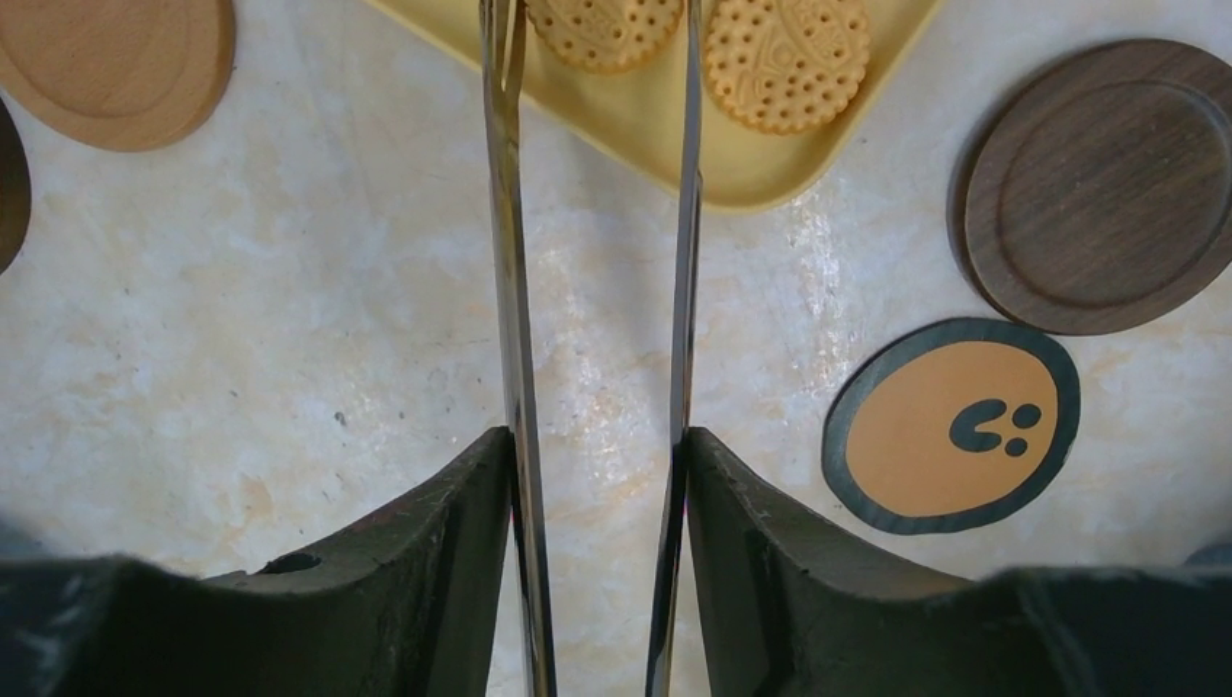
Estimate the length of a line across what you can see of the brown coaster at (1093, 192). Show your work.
Physical size ≈ 8.8 cm
Edge pixels: (1092, 50), (1092, 333)
Apparent size = 333 − 50 = 283 px
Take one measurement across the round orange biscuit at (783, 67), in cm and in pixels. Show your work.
Physical size ≈ 4.6 cm
Edge pixels: (706, 67), (865, 67)
Apparent size = 865 − 706 = 159 px
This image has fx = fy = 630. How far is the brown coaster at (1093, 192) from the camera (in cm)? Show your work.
Depth = focal length × physical size ÷ apparent size = 630 × 8.8 ÷ 283 = 19.6 cm
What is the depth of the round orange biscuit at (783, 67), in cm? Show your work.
Depth = focal length × physical size ÷ apparent size = 630 × 4.6 ÷ 159 = 18.2 cm
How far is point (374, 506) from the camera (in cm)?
25.9
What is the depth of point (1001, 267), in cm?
20.3
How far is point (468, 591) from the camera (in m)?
0.099
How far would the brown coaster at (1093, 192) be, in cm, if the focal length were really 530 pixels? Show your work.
Depth = focal length × physical size ÷ apparent size = 530 × 8.8 ÷ 283 = 16.5 cm
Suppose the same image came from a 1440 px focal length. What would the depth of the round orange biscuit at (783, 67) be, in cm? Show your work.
Depth = focal length × physical size ÷ apparent size = 1440 × 4.6 ÷ 159 = 41.7 cm
